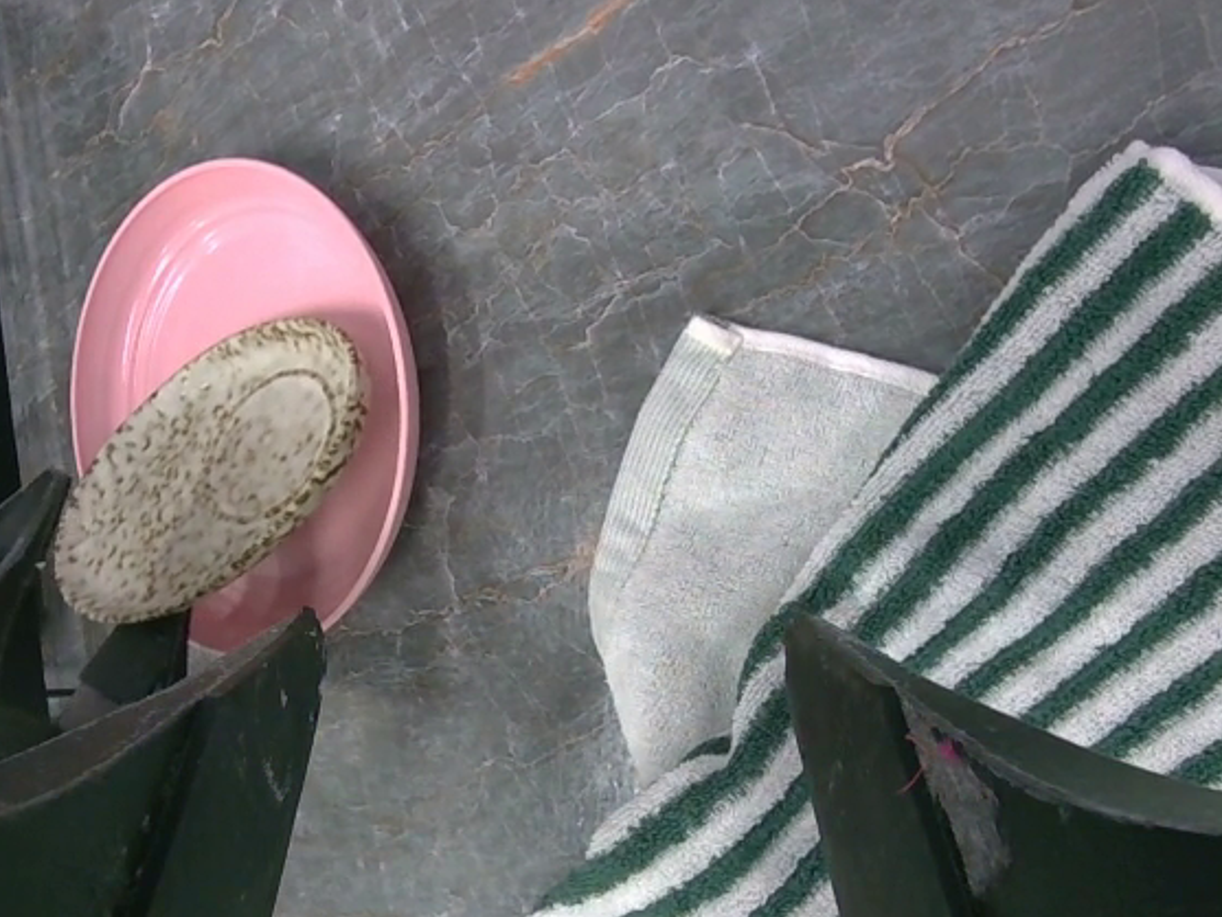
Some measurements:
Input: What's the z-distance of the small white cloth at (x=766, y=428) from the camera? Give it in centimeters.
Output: 25.5
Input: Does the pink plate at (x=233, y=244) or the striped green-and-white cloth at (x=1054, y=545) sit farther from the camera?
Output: pink plate
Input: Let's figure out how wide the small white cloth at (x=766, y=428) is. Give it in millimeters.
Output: 63
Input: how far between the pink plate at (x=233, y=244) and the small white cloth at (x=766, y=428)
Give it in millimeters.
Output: 242
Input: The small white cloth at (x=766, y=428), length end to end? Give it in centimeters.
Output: 12.0
